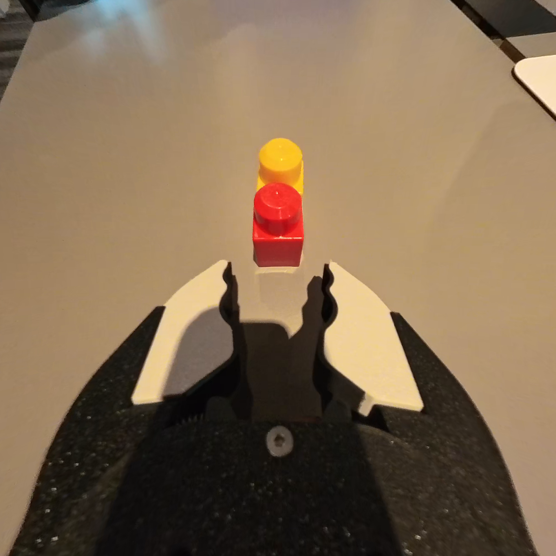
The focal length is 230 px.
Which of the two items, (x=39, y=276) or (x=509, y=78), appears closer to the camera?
(x=39, y=276)

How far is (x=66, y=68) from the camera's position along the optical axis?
0.278 m

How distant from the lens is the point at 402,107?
246 mm

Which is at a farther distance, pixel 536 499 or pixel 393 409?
pixel 536 499

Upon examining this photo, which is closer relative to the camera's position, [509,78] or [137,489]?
[137,489]

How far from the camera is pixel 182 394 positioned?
0.199 feet

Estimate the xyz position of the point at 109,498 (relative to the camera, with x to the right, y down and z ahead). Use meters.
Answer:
(-0.029, 0.039, 0.041)

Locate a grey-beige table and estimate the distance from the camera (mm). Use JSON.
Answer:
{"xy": [120, 150], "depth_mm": 225}

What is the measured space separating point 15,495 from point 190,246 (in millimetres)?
169

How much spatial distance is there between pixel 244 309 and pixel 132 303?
8.0 centimetres

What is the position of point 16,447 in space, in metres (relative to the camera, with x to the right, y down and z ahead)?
(-0.149, 0.097, 0.133)

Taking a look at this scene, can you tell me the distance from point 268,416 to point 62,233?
0.695 feet

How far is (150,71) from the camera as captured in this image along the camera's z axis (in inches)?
10.81

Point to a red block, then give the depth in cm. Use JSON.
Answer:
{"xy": [277, 231], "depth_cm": 13.9}

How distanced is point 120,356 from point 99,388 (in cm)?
1.0

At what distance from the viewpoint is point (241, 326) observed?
0.160m

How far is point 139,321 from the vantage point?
16.1cm

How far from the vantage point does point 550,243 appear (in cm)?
18.1

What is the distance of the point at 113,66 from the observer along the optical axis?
0.915ft
